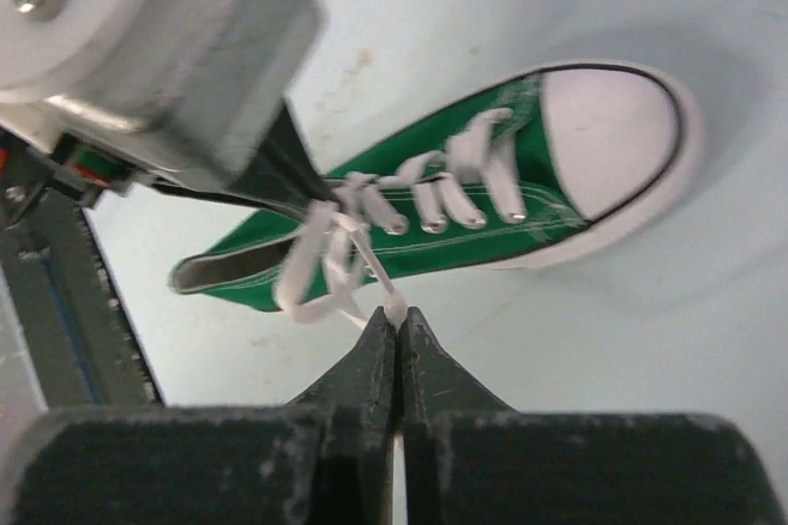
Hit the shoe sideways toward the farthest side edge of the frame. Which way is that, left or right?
left

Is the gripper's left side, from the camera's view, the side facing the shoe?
no

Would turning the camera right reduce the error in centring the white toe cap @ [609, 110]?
yes

